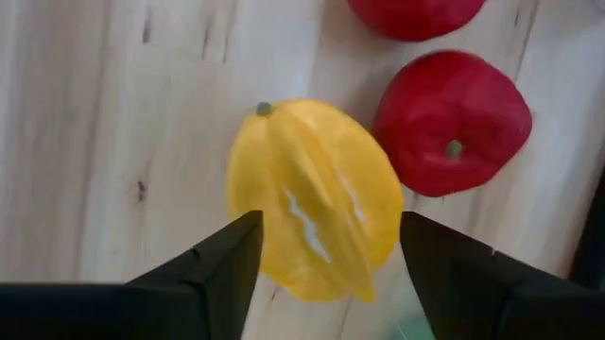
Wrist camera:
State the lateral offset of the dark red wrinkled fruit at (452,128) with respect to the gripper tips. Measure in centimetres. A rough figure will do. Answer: right by 5
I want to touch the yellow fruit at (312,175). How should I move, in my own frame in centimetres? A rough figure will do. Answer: left by 1, then up by 2, then forward by 0
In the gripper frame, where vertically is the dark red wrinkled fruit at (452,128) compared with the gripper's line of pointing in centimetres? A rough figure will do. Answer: up by 3
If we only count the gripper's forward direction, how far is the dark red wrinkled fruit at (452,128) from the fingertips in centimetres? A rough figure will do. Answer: 3
